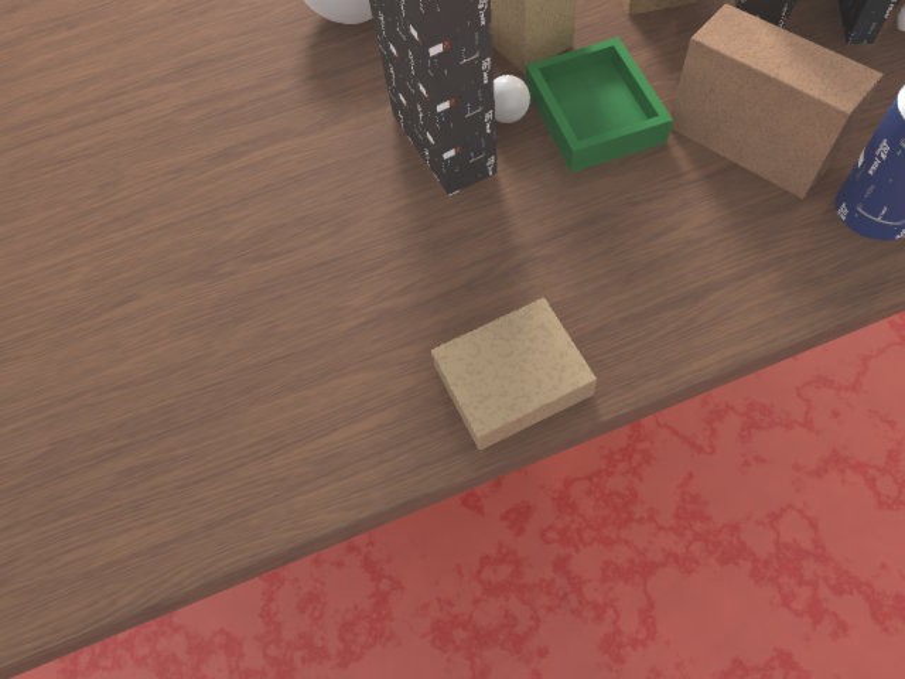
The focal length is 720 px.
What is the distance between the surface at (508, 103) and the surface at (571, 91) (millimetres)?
About 75 mm.
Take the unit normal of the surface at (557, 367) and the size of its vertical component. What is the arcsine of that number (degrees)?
About 90°.
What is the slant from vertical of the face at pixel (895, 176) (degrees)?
About 0°.
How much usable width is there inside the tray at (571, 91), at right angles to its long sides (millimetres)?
About 77 mm.
